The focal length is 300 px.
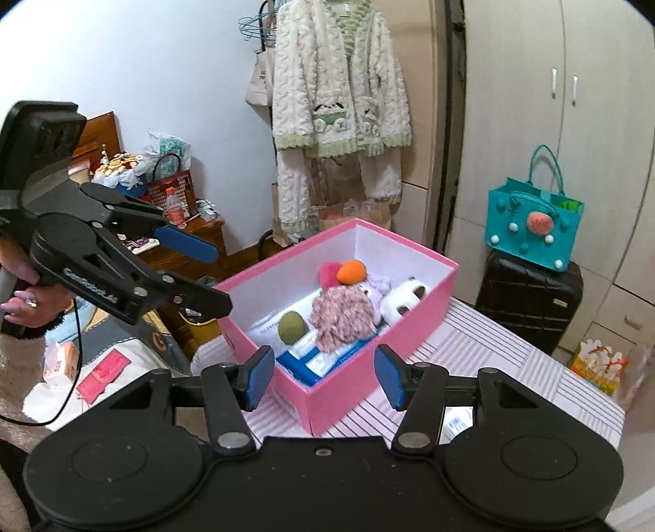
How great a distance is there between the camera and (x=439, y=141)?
1.12 meters

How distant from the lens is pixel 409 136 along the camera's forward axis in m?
1.07

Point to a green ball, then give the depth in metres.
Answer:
(292, 326), 0.433 metres

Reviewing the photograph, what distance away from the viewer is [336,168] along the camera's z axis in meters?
1.47

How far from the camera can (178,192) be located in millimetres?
1201

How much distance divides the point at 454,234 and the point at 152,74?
1.48 metres

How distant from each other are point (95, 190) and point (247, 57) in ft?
4.74

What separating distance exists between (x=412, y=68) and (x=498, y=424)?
4.340 feet

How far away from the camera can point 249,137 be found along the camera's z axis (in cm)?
142.5

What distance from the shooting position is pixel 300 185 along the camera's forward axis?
106.7 centimetres

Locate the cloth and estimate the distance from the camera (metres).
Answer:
(342, 317), 0.392 metres

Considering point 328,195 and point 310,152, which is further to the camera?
point 328,195

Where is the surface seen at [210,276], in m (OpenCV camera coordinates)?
(-0.474, -0.038, 1.226)

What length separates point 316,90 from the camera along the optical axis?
858mm

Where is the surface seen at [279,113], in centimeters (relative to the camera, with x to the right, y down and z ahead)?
(-14.0, -55.1, 86.5)

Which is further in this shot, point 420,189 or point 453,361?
point 420,189

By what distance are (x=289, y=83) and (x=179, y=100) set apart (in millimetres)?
662

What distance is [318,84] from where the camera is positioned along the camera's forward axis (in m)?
0.85
